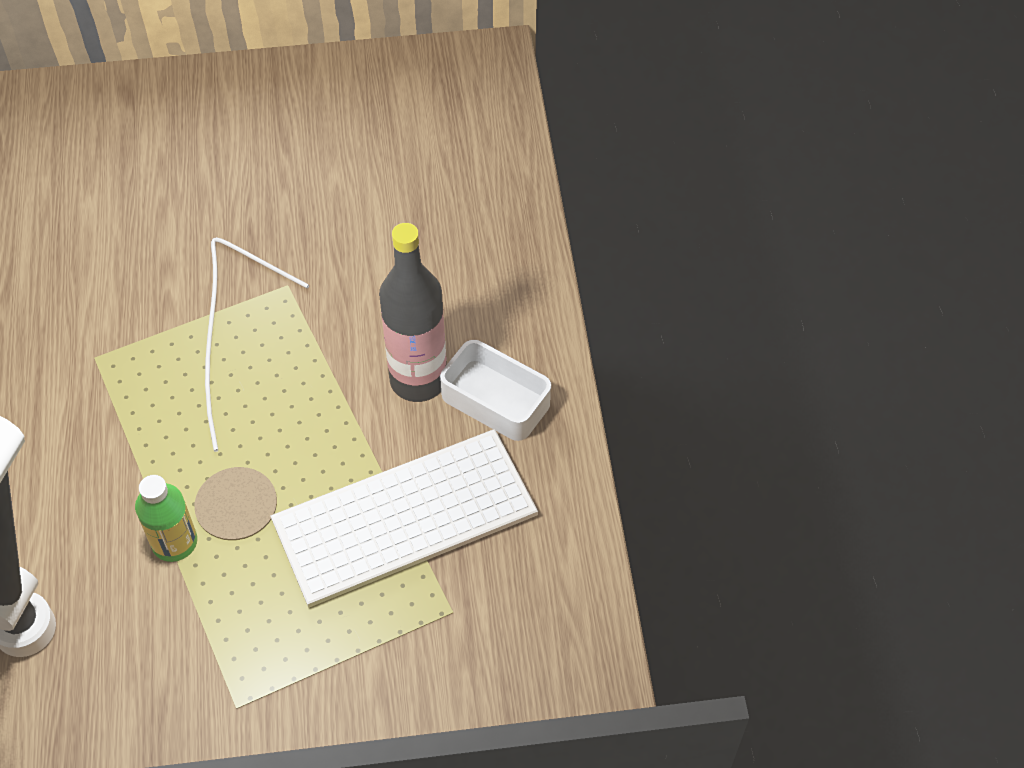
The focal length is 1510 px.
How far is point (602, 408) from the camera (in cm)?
304.7
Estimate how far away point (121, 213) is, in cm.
213.3
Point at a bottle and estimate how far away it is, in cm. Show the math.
Position in the image: (412, 321)
Edges: (382, 315), (442, 309)
Size in the image = sqrt((442 - 382)^2 + (315 - 309)^2) = 60 px
Actual size: about 7.2 cm
Distance = focal length * actual size / size in the image = 1510 * 7.2 / 60 = 181.2 cm
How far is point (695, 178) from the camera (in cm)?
337.8
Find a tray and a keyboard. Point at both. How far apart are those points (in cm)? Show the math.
Tray: at (495, 390), depth: about 196.9 cm
Keyboard: at (402, 517), depth: about 184.9 cm
Difference across the image: about 19.1 cm
Depth difference = 196.9 - 184.9 = 12.0 cm
Straight-line distance = sqrt(difference across the image^2 + depth difference^2) = sqrt(19.1^2 + 12.0^2) = 22.6 cm
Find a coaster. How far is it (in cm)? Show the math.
Position in the image: (235, 503)
Edges: (197, 519), (273, 488)
Size in the image = sqrt((273 - 197)^2 + (519 - 488)^2) = 82 px
Actual size: about 10.0 cm
Distance = focal length * actual size / size in the image = 1510 * 10.0 / 82 = 184.1 cm
